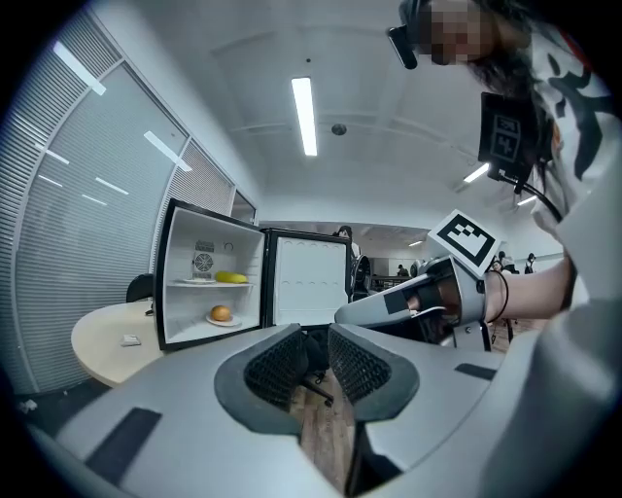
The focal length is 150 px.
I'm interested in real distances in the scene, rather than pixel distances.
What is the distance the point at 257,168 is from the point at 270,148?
0.505 metres

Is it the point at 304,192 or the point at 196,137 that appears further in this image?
the point at 304,192

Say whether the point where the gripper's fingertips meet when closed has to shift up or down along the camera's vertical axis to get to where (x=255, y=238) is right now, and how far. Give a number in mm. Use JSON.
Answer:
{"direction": "up", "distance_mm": 105}

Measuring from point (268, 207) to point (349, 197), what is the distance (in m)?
1.754

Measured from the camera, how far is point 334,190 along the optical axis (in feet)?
9.820

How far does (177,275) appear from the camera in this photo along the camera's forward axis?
478 mm

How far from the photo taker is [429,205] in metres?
2.782

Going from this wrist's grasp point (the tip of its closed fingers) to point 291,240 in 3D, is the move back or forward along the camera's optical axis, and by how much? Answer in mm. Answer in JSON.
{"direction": "forward", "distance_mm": 544}

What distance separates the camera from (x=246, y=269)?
66.5 cm

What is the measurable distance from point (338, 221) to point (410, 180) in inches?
79.78

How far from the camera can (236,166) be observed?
2122 mm

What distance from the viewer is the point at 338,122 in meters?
1.924

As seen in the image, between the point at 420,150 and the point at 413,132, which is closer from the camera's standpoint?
the point at 413,132

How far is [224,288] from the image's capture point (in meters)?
0.658

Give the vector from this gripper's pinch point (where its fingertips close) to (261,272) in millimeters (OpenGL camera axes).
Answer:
(-226, -47, -509)

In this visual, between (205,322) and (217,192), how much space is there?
6.321 feet

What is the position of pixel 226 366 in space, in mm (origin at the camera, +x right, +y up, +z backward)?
(-39, -53, -51)

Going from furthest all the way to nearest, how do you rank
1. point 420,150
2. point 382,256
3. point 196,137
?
point 382,256
point 420,150
point 196,137

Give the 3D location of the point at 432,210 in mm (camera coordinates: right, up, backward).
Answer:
(2799, 911, -2770)

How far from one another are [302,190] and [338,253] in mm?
2721

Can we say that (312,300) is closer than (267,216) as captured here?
Yes

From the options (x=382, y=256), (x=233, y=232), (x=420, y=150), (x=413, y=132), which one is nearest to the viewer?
(x=233, y=232)

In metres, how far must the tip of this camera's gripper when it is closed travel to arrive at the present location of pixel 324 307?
0.588

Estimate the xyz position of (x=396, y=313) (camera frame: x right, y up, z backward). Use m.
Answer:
(0.074, -0.056, -0.113)

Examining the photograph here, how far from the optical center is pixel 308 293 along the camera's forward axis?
2.113 ft

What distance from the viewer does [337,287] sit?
686 millimetres

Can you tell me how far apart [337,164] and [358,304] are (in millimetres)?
3541
